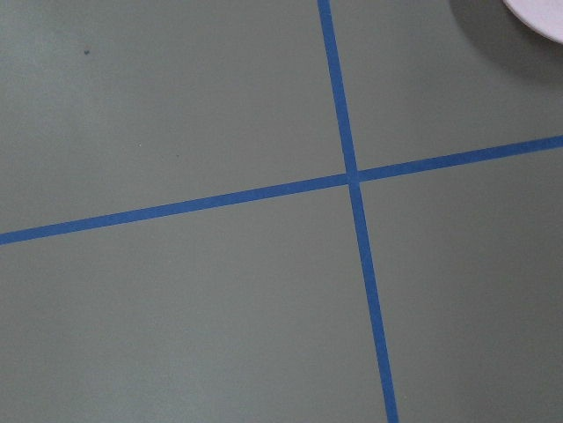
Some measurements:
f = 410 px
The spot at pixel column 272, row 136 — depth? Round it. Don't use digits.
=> thirty-six centimetres
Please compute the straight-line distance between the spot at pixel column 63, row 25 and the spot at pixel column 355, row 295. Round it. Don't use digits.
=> thirty-six centimetres
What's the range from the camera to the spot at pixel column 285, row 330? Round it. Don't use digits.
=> thirty-seven centimetres
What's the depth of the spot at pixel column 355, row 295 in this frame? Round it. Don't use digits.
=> thirty-seven centimetres
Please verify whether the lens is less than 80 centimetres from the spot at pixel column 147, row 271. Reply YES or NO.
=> YES
